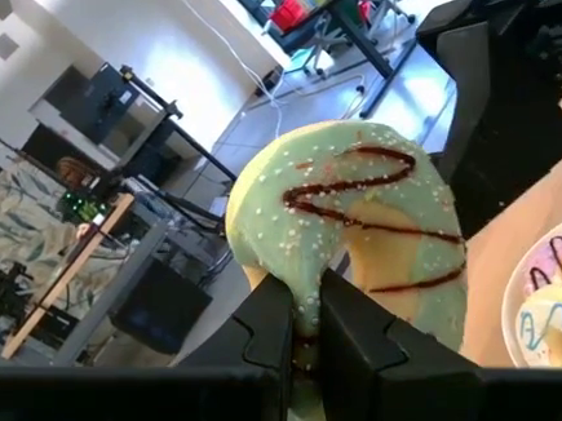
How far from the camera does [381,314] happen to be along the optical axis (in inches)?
2.97

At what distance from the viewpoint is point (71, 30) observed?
445.2cm

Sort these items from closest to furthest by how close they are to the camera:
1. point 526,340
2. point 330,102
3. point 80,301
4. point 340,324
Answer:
1. point 340,324
2. point 526,340
3. point 80,301
4. point 330,102

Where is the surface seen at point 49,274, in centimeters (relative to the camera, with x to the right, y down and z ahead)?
(-202.2, 55.9, 355.5)

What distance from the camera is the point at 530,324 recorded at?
30.8 cm

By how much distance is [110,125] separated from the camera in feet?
11.350

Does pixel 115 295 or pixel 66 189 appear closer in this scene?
pixel 115 295

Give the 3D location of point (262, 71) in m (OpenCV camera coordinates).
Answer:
(-0.245, -1.837, 5.524)

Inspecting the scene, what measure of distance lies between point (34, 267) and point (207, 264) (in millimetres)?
1513

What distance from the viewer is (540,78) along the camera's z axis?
0.481 ft

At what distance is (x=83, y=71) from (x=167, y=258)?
246.7cm

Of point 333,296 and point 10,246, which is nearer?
point 333,296

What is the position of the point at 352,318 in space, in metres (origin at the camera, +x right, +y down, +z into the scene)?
(0.012, 0.019, 0.075)

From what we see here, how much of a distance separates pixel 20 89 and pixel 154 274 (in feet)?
9.061

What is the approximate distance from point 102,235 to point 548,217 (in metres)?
3.107

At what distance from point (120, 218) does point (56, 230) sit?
0.791 m

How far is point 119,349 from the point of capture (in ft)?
10.946

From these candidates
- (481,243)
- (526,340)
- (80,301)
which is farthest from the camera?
(80,301)

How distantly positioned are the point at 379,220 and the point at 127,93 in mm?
3679

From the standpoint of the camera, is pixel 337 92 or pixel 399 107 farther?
pixel 337 92

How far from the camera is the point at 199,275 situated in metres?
3.554

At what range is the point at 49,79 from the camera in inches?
171.66

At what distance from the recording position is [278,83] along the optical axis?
18.644 feet
